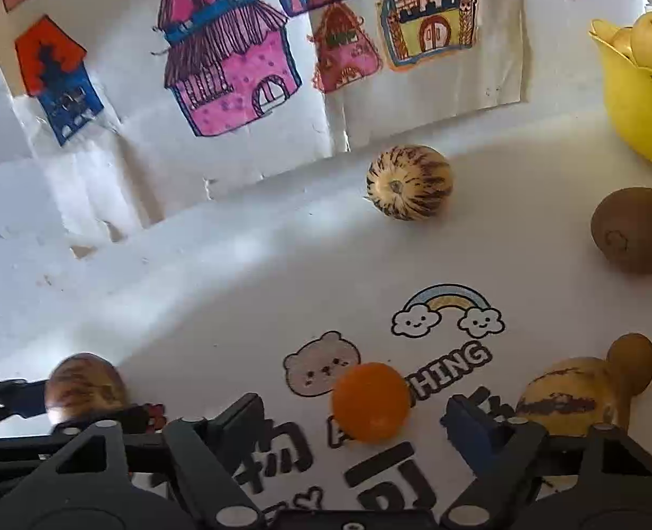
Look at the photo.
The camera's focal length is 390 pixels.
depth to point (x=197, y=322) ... 23.1 cm
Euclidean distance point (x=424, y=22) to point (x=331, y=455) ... 27.1 cm
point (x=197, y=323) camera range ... 23.1 cm
